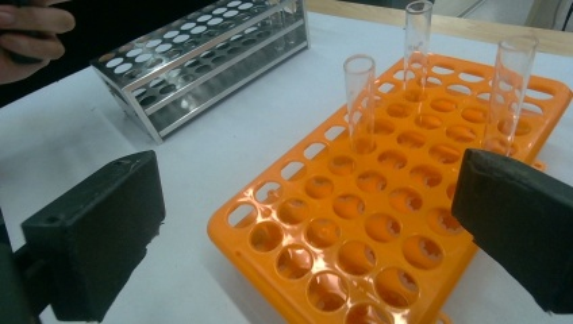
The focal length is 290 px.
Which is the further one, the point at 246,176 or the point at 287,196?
the point at 246,176

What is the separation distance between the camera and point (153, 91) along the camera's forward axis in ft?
0.983

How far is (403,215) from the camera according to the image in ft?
0.518

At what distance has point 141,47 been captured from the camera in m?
0.322

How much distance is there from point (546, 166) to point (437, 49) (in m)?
0.194

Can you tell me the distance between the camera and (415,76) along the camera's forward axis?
0.216m

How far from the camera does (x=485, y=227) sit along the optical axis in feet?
0.250

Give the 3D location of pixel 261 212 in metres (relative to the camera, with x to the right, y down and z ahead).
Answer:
(-0.015, 0.030, 0.175)

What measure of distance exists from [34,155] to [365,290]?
0.401 meters

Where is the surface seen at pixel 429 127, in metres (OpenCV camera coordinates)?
(0.101, -0.024, 0.206)

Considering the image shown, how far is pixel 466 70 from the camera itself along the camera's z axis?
237 mm

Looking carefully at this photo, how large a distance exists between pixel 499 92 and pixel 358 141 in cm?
7.8

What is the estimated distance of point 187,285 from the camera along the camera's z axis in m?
0.204

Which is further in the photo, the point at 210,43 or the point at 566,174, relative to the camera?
the point at 210,43

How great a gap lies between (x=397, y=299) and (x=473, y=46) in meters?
0.336

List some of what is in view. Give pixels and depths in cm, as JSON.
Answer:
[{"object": "rack", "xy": [377, 223], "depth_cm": 16.1}]

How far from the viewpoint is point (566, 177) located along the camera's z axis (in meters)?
0.210

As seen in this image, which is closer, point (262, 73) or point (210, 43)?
point (210, 43)
